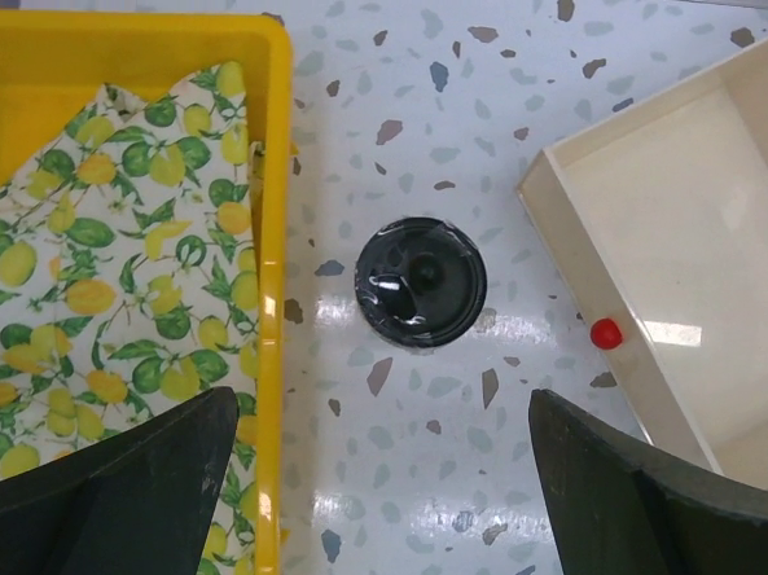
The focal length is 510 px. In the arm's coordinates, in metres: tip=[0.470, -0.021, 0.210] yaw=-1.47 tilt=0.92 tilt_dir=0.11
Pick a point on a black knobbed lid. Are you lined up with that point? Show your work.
Black knobbed lid: pixel (420, 271)
Where the gripper would land, going straight down: (396, 373)
Error right in the image ≈ 0.013 m
Error up in the image ≈ 0.051 m
Image right, in the arm's axes = (cos(yaw), sin(yaw)) = (cos(-1.47), sin(-1.47)) = (0.101, -0.995)
Image up, in the arm's axes = (-sin(yaw), cos(yaw)) = (0.995, 0.101)
Move = error right × image right + error up × image up = 0.013 × (0.101, -0.995) + 0.051 × (0.995, 0.101) = (0.052, -0.008) m
Target = tip + move = (0.470, -0.021) + (0.052, -0.008) = (0.522, -0.029) m
Distance to move = √(0.052² + (-0.008)²) = 0.053 m
Lined up (within 0.02 m)? 0.053 ≥ 0.02, so no
